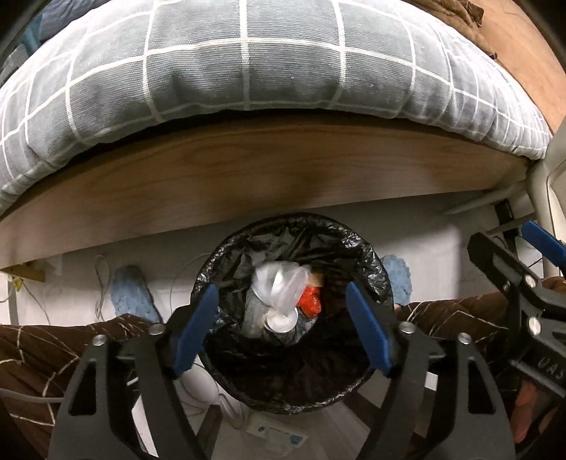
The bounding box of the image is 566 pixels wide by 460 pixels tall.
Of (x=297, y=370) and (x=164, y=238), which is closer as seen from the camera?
(x=297, y=370)

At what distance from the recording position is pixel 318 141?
16.4 centimetres

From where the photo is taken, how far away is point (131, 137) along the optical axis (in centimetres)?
12.1

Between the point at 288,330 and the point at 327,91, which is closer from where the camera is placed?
the point at 327,91

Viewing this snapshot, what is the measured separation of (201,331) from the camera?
89 millimetres

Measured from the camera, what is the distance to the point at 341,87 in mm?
93

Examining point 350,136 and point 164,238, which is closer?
point 350,136

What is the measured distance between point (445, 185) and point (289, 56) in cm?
38.1

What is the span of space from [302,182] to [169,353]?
0.664 feet

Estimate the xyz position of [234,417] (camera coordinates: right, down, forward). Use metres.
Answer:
(-0.118, 0.472, 0.397)

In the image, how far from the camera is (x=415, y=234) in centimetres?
58.9

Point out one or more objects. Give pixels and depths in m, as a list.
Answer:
- round white lid [281, 322]: 0.412 m
- crumpled translucent white plastic bag [279, 283]: 0.412 m
- scrunched red plastic bag [309, 301]: 0.445 m
- crinkled black plastic bag [355, 383]: 0.237 m

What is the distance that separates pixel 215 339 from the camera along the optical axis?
0.853ft

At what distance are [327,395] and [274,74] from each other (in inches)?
13.45

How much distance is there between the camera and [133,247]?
0.492 m

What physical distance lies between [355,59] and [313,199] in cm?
19.9

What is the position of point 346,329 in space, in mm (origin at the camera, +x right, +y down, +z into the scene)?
(114, 168, 339)

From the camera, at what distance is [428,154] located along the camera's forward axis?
20.4 cm
